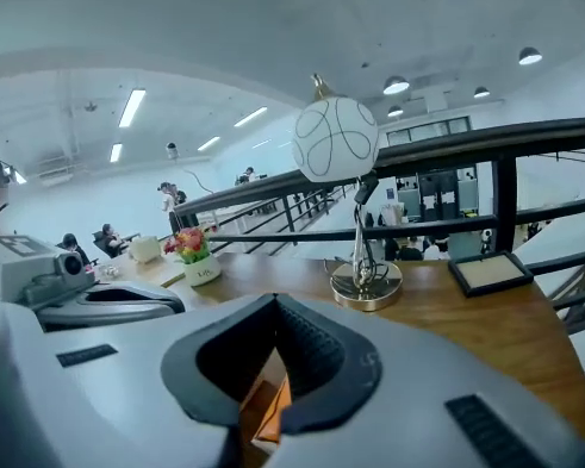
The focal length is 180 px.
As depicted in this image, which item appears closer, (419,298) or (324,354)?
(324,354)

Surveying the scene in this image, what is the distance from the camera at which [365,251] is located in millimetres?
321

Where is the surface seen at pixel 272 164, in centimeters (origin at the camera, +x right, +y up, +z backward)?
(-59.2, 206.2, -508.5)

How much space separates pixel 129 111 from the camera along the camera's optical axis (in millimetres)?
1772

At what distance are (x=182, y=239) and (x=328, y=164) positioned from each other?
0.501 metres

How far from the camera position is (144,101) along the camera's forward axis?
7.634ft

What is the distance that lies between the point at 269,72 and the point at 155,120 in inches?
133.95

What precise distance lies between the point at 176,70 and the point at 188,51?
0.680 feet

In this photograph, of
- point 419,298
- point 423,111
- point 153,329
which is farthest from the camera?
point 423,111

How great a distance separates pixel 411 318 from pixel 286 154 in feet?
17.064

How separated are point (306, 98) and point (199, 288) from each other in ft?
10.624

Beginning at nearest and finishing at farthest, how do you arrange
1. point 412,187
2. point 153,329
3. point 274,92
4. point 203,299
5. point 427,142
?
1. point 153,329
2. point 427,142
3. point 203,299
4. point 274,92
5. point 412,187

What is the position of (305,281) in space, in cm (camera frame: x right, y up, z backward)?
(3.4, -12.1, -45.6)

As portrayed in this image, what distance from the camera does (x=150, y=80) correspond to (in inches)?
73.79

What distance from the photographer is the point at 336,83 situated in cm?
328.2

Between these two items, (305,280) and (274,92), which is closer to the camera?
(305,280)

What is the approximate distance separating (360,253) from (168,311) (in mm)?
291

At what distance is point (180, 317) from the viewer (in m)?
0.070

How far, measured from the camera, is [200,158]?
17.816ft

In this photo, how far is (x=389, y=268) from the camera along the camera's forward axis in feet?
1.190

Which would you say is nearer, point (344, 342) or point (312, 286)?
point (344, 342)

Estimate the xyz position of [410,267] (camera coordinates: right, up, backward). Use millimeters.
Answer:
(271, -82, -384)

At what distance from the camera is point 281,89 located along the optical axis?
79.48 inches
